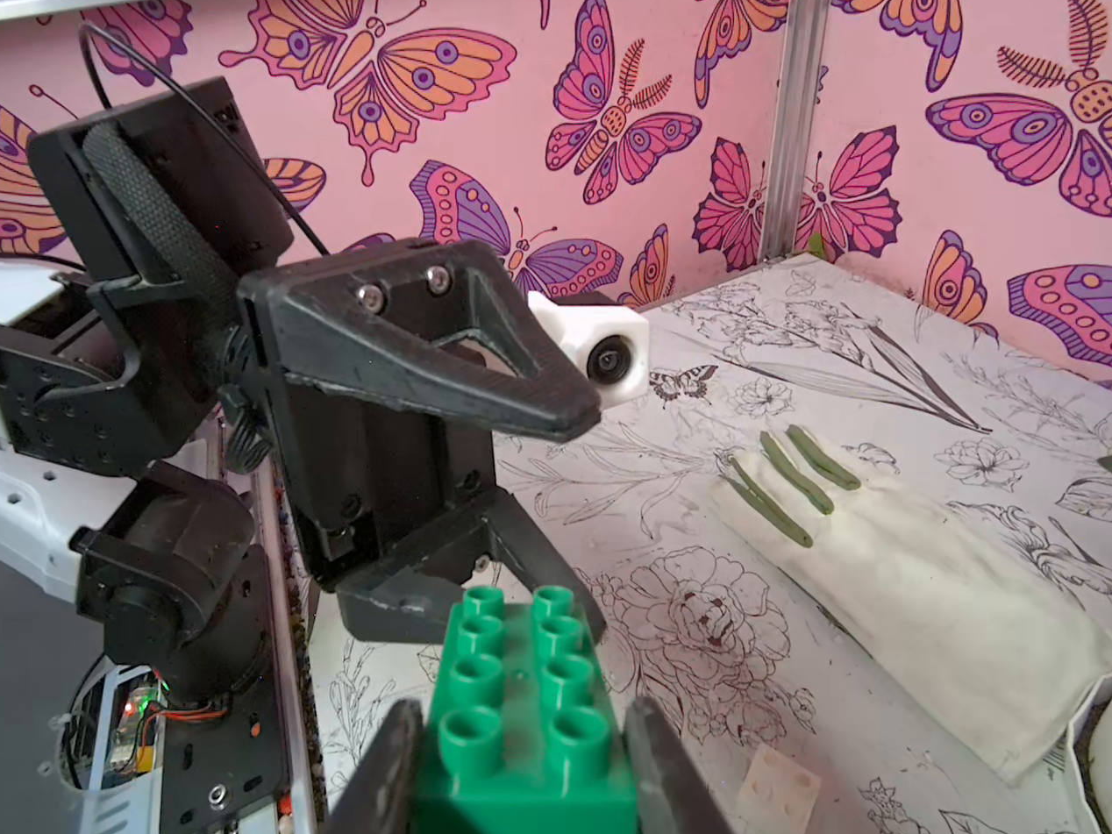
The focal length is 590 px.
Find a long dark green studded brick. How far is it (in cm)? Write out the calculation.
Pixel: (523, 816)
Edges: (422, 759), (627, 759)
Span in the image = 627 - 422 = 205 px
True span ≈ 2.9 cm
Depth = focal length × true span / span in the image = 590 × 2.9 / 205 = 8.3 cm
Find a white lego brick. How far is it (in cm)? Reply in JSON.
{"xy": [780, 787], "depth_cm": 31.9}
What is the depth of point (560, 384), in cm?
12.7
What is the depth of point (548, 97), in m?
0.64
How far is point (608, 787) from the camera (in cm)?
7.9
